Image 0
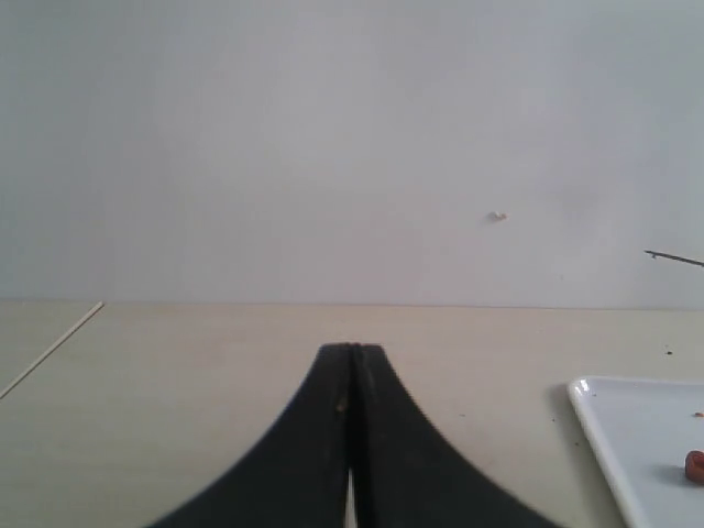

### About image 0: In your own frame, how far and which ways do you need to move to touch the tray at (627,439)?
0.233 meters right, then 0.249 meters down, then 0.273 meters forward

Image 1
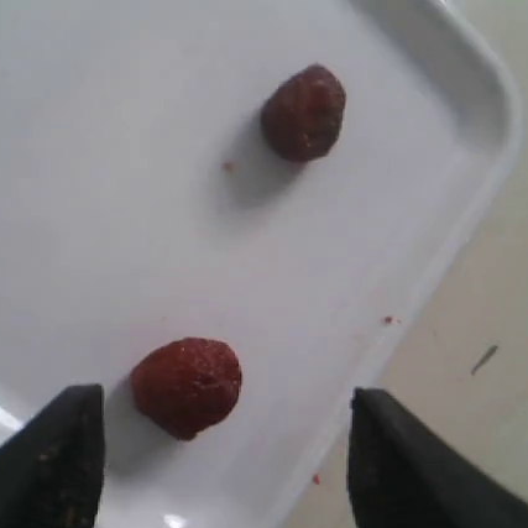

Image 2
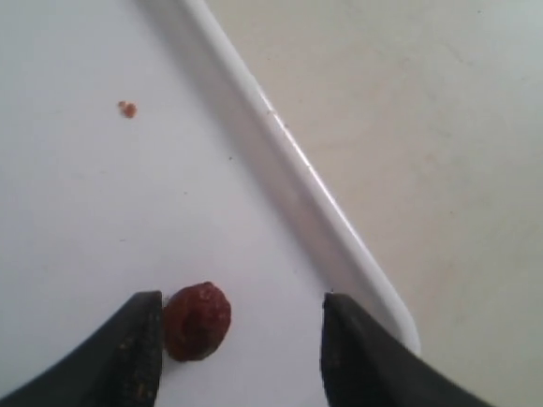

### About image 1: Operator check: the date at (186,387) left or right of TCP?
left

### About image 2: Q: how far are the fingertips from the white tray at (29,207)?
0.094 meters

